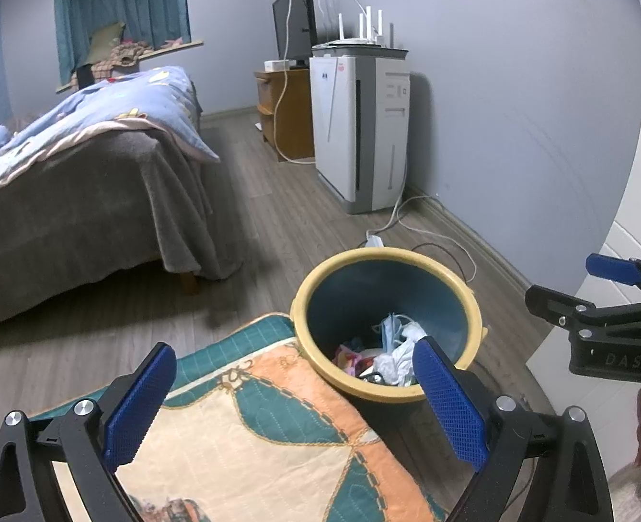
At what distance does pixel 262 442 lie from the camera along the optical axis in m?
0.27

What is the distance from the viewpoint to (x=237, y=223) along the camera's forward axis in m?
1.04

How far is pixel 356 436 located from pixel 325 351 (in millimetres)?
240

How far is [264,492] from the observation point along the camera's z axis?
0.23 meters

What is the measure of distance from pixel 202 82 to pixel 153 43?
0.96 metres

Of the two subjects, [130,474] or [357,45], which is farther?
[357,45]

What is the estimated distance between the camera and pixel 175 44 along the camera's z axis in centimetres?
210.3

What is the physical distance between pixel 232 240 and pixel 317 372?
73.0 cm

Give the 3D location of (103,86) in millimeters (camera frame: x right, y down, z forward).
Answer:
(-1320, -1103, 1220)

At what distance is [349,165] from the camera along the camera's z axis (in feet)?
3.16

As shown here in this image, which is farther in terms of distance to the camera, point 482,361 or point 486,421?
point 482,361

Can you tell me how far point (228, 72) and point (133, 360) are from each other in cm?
284.1

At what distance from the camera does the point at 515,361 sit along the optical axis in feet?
1.86

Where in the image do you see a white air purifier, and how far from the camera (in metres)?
(358, 126), 0.869 metres

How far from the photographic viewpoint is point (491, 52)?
1.738 ft

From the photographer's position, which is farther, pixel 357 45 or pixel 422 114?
pixel 422 114

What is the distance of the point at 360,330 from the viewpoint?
56.0 centimetres

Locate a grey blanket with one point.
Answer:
[56, 194]

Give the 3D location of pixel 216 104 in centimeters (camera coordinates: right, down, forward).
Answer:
(-103.1, -160.8, 258.1)
